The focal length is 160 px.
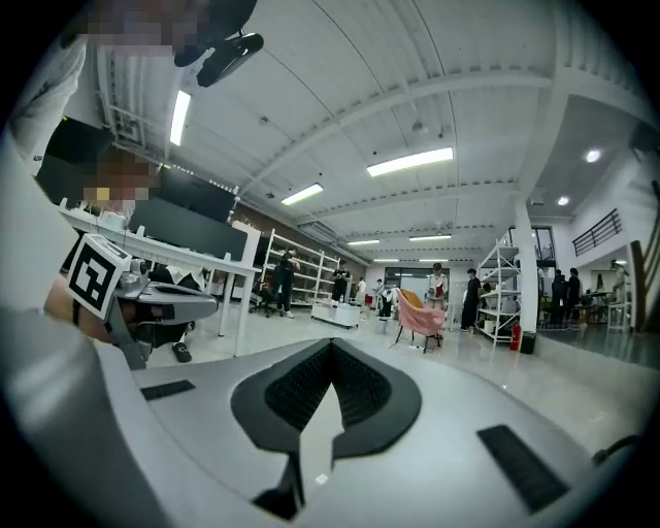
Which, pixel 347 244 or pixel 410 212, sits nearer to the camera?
pixel 410 212

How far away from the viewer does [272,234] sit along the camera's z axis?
12.600 feet

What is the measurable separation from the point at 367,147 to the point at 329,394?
3.056 metres

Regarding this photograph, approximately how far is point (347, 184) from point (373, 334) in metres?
3.109

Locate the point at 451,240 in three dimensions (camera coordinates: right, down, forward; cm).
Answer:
(398.7, -72.9, 446.5)

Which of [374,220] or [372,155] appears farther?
[374,220]

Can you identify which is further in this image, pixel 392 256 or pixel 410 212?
pixel 392 256

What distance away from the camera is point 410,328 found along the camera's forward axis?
6.850 feet

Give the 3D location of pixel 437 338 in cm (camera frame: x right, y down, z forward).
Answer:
(171.8, 125.2, 210.6)

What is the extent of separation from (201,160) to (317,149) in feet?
9.108

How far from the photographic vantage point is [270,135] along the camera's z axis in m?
2.062

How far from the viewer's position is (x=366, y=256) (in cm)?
536.5

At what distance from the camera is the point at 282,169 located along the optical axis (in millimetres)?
2891

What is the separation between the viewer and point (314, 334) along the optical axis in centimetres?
222.2

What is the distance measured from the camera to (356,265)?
5.380 metres

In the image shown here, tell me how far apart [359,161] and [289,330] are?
3.051m

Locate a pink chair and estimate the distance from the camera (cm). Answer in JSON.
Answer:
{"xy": [422, 316], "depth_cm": 198.0}

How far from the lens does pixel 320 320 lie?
11.149 ft
